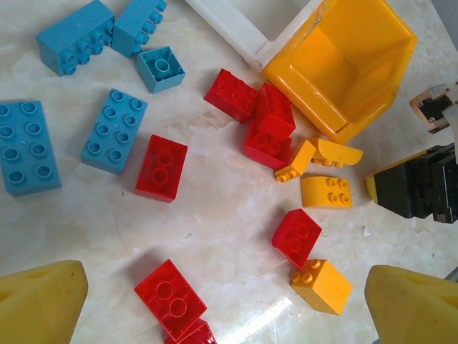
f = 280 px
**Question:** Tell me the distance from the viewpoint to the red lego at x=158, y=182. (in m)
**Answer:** 0.224 metres

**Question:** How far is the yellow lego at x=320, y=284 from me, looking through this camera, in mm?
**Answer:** 247 millimetres

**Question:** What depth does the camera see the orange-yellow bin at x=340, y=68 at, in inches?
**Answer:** 15.5 inches

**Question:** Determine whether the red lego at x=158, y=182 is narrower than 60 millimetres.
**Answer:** yep

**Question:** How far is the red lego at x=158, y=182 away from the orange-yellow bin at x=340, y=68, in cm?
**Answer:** 31.6 centimetres

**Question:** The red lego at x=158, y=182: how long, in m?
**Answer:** 0.050 metres

